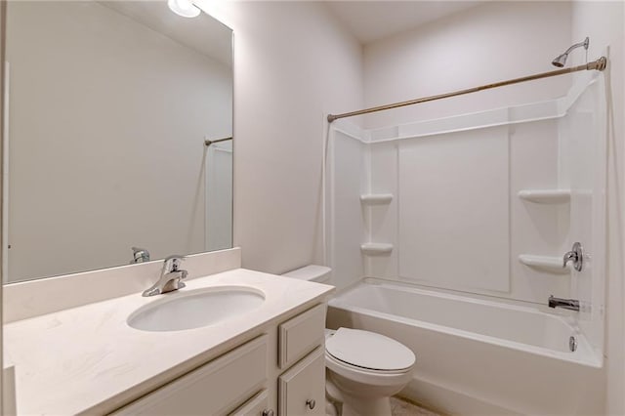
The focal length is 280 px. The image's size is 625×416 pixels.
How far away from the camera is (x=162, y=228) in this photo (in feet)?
3.56

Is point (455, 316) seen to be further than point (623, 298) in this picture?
Yes

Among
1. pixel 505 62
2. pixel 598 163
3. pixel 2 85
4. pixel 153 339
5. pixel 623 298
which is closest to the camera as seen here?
pixel 2 85

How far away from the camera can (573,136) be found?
167 centimetres

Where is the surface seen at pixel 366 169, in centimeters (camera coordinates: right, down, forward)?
(51, -37, 261)

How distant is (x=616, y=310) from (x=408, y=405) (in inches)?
44.5

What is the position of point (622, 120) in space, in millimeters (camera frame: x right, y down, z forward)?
(1237, -349, 1099)

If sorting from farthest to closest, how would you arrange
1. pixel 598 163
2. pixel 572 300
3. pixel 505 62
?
pixel 505 62 > pixel 572 300 > pixel 598 163

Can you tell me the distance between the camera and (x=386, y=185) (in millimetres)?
2518

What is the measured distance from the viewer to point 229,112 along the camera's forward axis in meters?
1.32

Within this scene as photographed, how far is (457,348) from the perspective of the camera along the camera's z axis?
4.94 feet

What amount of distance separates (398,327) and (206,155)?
1454mm

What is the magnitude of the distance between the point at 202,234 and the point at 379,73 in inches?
87.7

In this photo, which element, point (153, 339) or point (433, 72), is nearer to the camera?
point (153, 339)

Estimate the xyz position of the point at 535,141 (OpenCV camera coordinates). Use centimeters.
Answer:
(156, -47, 193)

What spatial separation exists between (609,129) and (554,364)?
1097mm

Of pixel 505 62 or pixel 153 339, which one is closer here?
pixel 153 339

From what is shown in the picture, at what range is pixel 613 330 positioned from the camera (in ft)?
3.79

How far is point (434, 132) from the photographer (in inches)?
89.8

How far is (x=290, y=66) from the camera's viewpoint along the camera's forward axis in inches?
67.2

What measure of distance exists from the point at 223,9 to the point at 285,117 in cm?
60

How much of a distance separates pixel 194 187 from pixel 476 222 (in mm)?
2011

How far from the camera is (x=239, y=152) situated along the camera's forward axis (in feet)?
4.52
